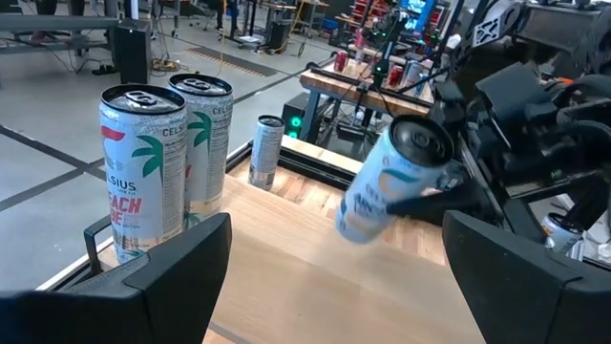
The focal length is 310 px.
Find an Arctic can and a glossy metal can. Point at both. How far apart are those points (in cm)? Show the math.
Arctic can: at (410, 156), depth ≈ 24.2 cm
Glossy metal can: at (563, 230), depth ≈ 51.3 cm
Gap across the image ≈ 36.6 cm
Depth gap = 51.3 − 24.2 = 27.1 cm
Total distance = √(gap across the image² + depth gap²) = √(36.6² + 27.1²) = 45.5 cm
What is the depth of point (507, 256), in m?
0.075
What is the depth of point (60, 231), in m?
1.477
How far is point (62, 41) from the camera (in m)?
3.115
